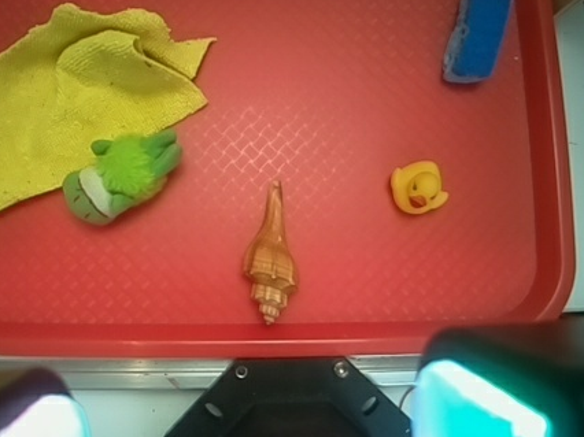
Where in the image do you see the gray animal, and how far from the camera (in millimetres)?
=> Not in frame
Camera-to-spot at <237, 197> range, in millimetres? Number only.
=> 284
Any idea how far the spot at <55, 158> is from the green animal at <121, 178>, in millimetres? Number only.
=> 57
